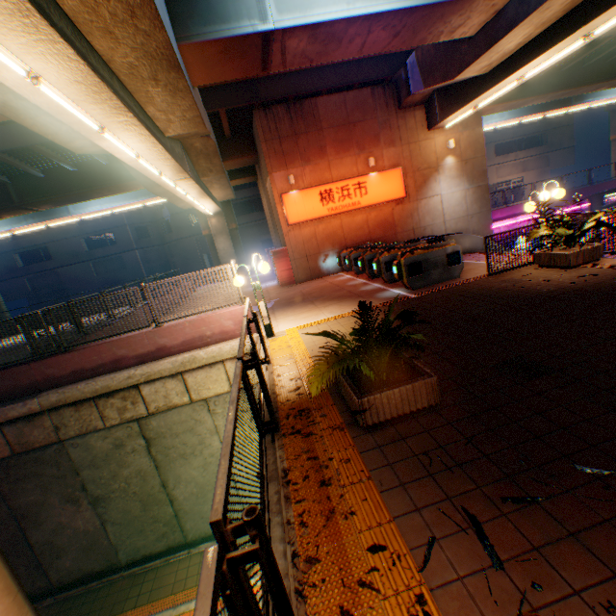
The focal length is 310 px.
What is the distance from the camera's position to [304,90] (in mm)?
15352

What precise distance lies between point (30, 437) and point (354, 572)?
399 inches

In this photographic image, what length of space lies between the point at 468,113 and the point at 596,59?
14.7m

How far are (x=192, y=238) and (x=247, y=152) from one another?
900 inches

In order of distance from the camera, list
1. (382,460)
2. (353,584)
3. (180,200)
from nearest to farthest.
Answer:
1. (353,584)
2. (382,460)
3. (180,200)

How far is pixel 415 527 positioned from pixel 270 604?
1222mm

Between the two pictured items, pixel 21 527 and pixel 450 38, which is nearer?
pixel 21 527

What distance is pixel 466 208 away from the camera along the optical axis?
58.6ft

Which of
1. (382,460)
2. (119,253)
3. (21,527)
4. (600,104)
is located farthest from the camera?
(119,253)

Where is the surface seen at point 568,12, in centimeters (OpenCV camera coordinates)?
(759, -860, 898)

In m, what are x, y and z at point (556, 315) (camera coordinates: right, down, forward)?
(4.56, 0.13, 5.65)

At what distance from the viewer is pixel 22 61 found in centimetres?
499

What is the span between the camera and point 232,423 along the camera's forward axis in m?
2.51

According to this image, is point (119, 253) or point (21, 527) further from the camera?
point (119, 253)

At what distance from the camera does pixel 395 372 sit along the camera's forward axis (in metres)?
3.84

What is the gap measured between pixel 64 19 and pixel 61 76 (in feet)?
3.06

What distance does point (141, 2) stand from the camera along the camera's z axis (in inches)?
205

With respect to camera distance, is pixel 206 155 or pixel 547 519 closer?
pixel 547 519

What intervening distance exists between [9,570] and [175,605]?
10.9 m

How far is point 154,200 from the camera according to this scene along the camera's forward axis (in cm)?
2381

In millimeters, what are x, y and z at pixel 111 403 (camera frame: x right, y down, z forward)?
(-5477, 2665, 8570)

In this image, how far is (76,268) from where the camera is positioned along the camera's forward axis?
1463 inches

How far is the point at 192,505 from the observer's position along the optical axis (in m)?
9.63
